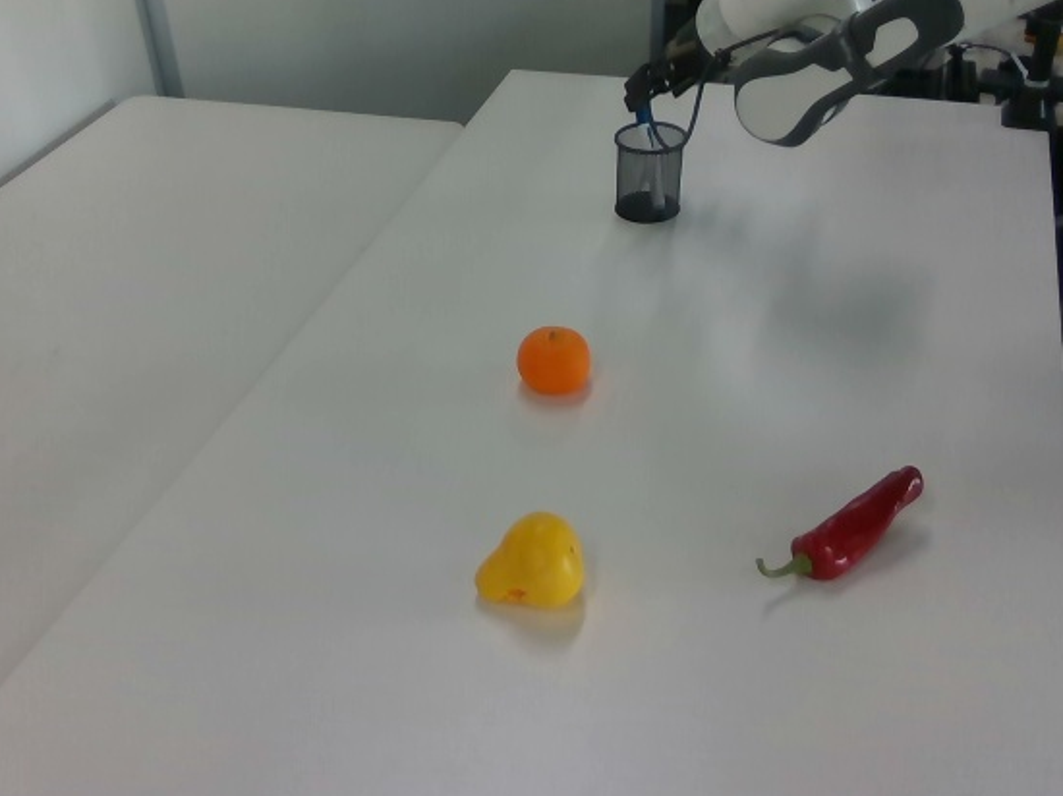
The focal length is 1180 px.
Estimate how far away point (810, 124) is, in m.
1.15
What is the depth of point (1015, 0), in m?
0.98
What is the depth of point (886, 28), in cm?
103.8
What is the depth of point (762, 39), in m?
1.24
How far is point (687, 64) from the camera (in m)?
1.33
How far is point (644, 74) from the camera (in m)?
1.35
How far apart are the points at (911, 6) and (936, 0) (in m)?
0.02
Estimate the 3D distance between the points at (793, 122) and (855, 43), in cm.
10.6
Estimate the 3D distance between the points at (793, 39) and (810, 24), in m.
0.03
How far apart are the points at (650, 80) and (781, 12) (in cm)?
19.5
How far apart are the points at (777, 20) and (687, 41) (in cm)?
13.8
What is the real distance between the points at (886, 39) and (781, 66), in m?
0.11
